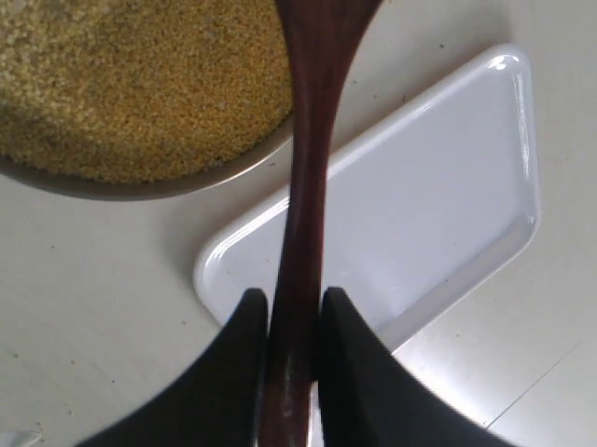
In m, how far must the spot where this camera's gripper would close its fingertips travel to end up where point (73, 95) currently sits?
0.099

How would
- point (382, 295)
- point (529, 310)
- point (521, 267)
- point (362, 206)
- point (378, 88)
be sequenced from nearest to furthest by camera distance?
point (378, 88) → point (362, 206) → point (382, 295) → point (521, 267) → point (529, 310)

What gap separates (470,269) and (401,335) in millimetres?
83

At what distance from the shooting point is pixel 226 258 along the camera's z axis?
0.896 ft

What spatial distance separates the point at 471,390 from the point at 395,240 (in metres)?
0.261

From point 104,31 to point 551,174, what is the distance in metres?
0.377

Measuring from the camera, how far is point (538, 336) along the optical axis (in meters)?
0.518

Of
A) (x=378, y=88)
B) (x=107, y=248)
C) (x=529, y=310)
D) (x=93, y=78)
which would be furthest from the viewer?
(x=529, y=310)

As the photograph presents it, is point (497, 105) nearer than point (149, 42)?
No

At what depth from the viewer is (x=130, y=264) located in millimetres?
247

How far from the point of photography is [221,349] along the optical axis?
0.283 feet

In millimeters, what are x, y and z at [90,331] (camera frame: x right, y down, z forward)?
(-113, 70, 253)

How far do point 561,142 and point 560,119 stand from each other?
2.3 cm

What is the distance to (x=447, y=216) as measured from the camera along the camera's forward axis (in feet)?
1.164

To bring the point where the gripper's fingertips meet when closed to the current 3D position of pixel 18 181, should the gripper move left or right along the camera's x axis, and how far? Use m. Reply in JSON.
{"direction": "left", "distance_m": 0.082}

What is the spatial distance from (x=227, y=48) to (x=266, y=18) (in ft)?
0.058

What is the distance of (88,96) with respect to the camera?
14.9 cm

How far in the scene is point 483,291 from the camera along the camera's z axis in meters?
0.426

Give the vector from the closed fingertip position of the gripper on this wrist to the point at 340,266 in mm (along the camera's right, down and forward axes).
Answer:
(31, 12, 203)

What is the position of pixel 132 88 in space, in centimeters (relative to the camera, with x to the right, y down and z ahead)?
(-5.6, -4.0, 15.8)

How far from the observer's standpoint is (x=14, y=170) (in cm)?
14.2

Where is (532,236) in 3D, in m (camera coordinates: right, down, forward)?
(0.205, 0.028, 0.404)

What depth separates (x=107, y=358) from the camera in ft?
0.870

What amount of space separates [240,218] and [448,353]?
287 mm

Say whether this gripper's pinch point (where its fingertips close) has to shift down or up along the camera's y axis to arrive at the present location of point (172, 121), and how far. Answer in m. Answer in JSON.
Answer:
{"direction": "up", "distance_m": 0.061}

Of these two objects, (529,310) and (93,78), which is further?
(529,310)

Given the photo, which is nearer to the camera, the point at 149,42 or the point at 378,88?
the point at 149,42
